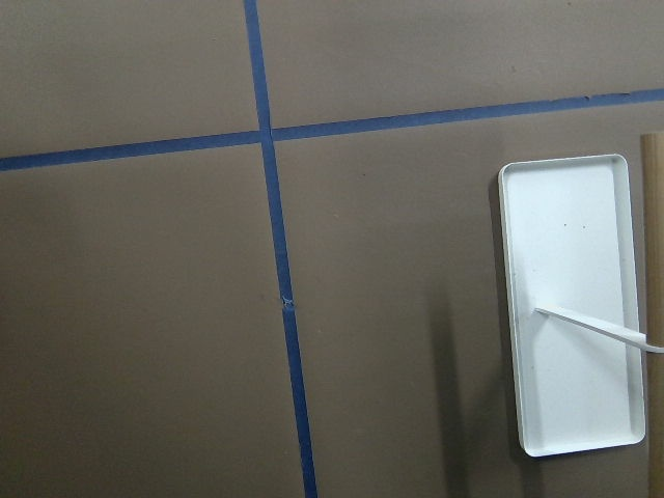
At what distance from the camera does the point at (3,208) appear? Report lengths in inches. A rough figure will do. 15
please estimate depth for the point at (200,421)
Report lengths in inches. A rough figure will do. 15
I want to know how far the point at (247,431) is from the camera. Report lengths in inches. A rough figure will do. 15
depth from camera for the point at (1,254)
Report lengths in inches. A rough figure will do. 15
the camera and the point at (419,131) more than 21 inches apart? No
Please determine how far apart the point at (109,102) and the point at (247,431) are. Report lengths in inches. A rough figure will do. 11
Estimate how far the point at (522,162) lies from the point at (1,254) in the physical scene. Report lengths in inches. A rough figure will do. 16
